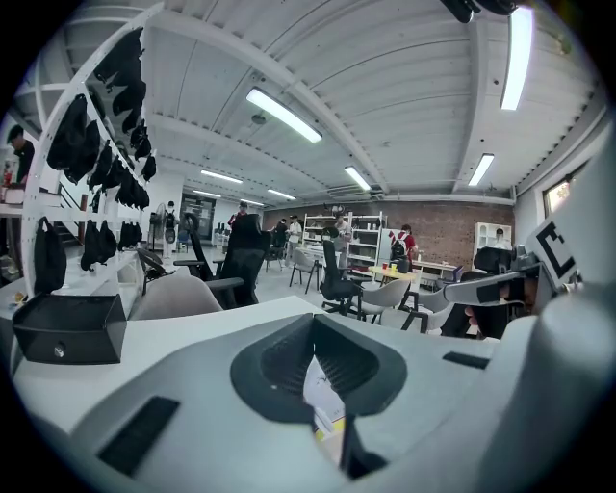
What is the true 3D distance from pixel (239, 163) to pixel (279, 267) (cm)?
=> 304
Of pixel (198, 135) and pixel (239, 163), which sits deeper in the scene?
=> pixel (239, 163)
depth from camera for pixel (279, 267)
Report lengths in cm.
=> 403
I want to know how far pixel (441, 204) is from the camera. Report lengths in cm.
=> 313
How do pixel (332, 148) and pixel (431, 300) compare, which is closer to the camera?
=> pixel (431, 300)
